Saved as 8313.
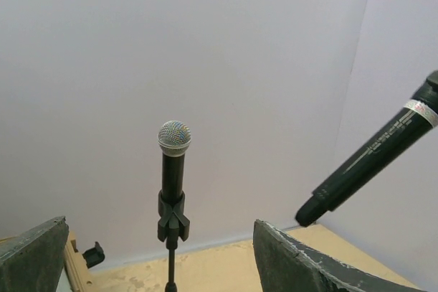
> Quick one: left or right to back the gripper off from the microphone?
left
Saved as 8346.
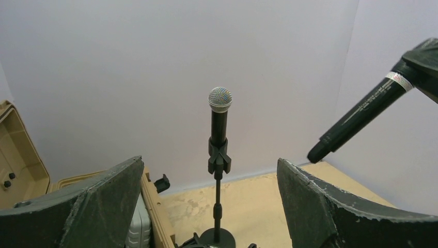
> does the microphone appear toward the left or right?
right
